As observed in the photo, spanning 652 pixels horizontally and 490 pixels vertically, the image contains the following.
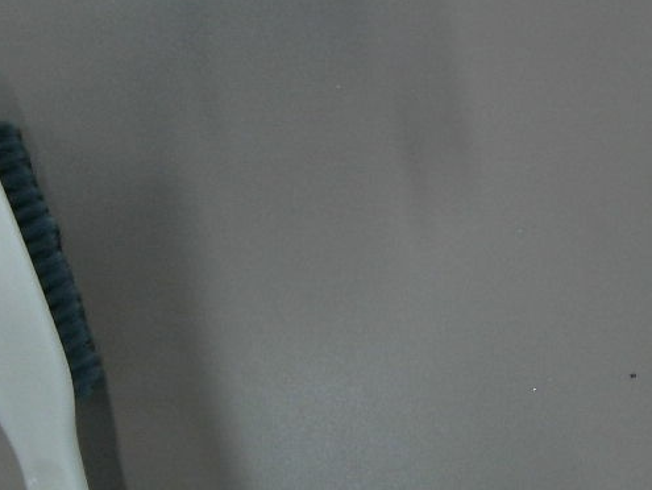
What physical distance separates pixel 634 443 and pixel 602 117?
184mm

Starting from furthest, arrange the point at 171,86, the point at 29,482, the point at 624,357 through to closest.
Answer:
the point at 624,357 → the point at 171,86 → the point at 29,482

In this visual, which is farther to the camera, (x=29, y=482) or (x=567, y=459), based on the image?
(x=567, y=459)

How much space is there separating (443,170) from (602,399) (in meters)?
0.16

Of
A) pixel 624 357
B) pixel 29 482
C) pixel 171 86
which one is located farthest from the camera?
pixel 624 357

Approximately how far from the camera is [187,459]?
0.33 m

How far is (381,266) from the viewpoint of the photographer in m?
0.33

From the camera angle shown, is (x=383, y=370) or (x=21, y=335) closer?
(x=21, y=335)

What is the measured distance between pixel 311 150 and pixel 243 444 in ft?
0.53

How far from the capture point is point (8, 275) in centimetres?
27.2

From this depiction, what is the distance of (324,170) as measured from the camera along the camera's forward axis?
1.058 ft

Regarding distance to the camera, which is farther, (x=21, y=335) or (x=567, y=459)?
(x=567, y=459)

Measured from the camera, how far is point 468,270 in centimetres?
32.9

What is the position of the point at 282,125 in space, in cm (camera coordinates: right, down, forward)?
(-2.3, -6.3, 32.0)

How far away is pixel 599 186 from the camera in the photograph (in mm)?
328

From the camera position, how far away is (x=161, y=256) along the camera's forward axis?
1.062 ft

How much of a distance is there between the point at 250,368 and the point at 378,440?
0.265 ft

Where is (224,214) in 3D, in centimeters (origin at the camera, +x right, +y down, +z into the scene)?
(-5.3, -1.6, 32.3)

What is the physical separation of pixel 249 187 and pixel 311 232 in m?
0.04

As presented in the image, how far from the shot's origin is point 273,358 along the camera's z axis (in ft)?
1.08

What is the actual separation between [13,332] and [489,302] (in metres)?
0.23

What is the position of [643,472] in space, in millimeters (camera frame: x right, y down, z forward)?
(181, 130, 343)

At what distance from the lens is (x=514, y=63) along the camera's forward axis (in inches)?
12.64
